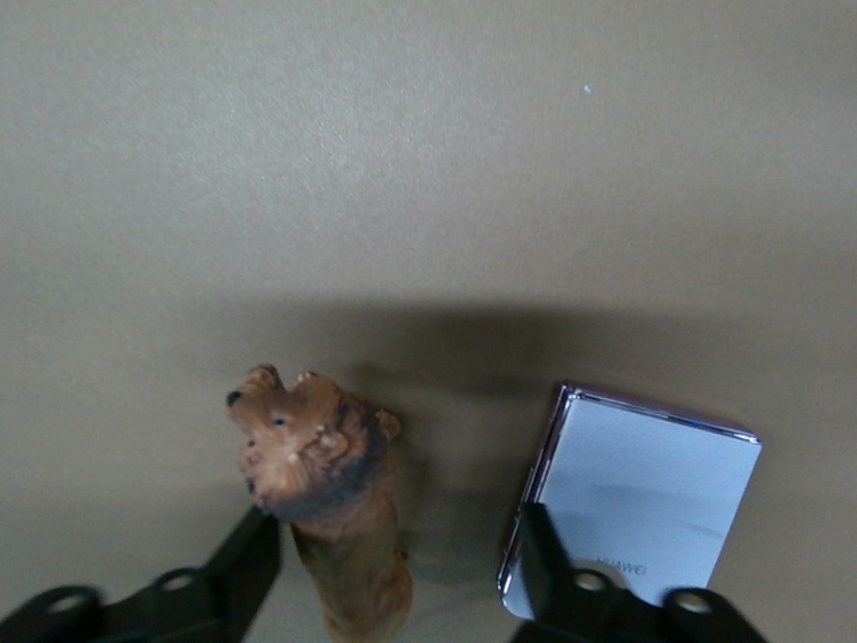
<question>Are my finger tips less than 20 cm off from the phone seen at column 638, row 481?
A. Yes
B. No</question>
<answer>A</answer>
